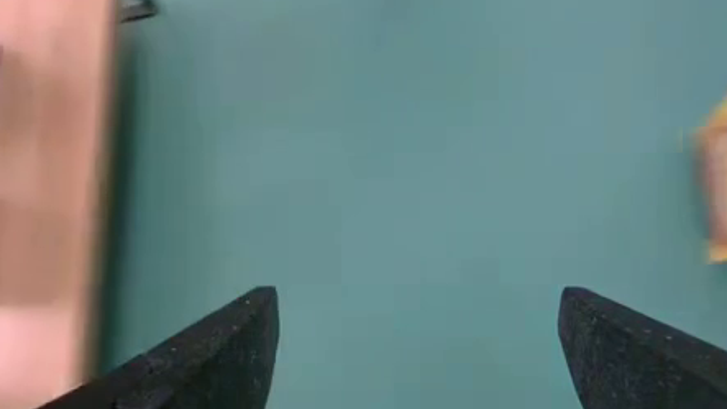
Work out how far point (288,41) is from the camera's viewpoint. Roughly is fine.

36 cm

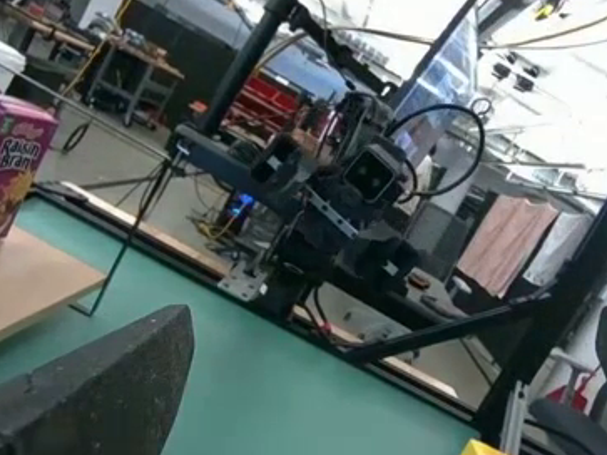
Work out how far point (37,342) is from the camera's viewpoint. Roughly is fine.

47 cm

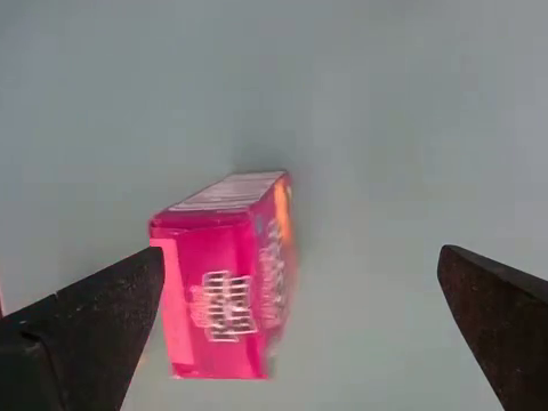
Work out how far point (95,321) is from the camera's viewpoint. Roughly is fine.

7 cm

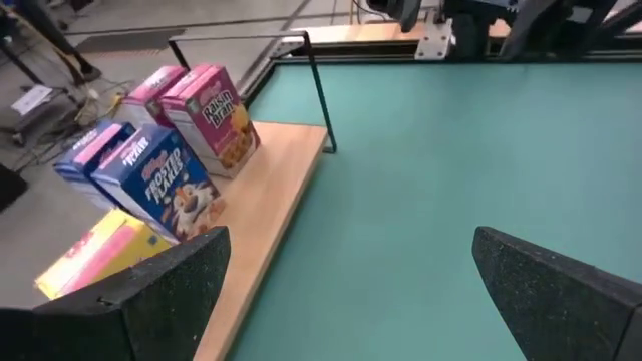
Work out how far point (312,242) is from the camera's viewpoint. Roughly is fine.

38 cm

